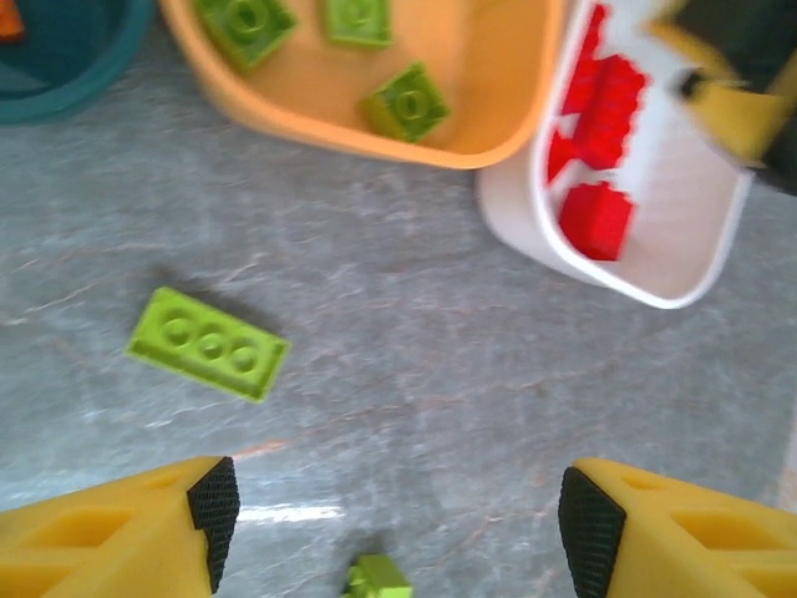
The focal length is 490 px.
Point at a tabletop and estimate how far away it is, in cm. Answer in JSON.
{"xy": [411, 374], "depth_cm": 28.4}
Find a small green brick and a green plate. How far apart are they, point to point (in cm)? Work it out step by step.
Small green brick: pixel (377, 576), depth ≈ 26.4 cm
Green plate: pixel (207, 343), depth ≈ 22.1 cm
Difference in the image plane ≈ 15.1 cm
Depth difference = 26.4 - 22.1 = 4.3 cm
Total distance = sqrt(difference in the image plane^2 + depth difference^2) = sqrt(15.1^2 + 4.3^2) = 15.7 cm
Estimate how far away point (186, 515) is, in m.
0.073
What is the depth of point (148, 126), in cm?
21.0
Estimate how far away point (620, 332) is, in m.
0.362
